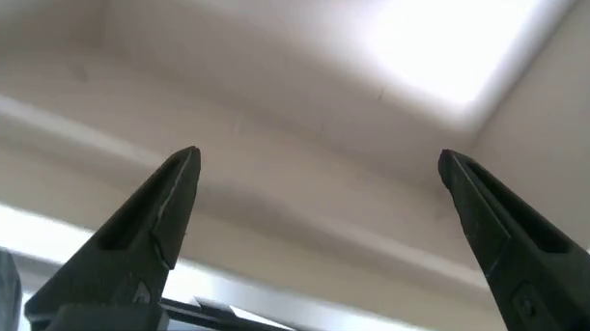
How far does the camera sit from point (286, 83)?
~25.2cm

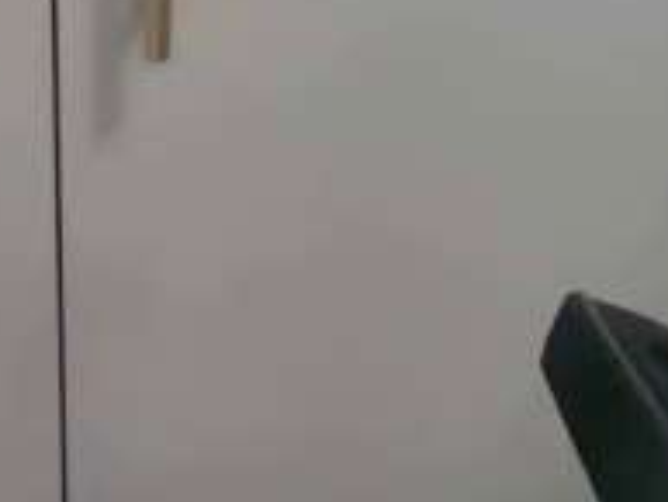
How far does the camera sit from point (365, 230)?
~50.3cm

